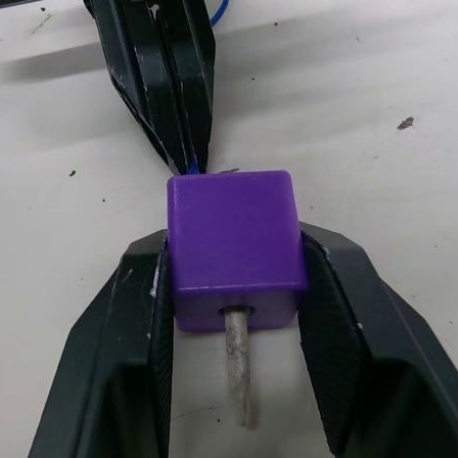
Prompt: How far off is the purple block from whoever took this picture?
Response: 3.2 inches

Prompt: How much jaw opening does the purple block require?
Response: 1.0 inches

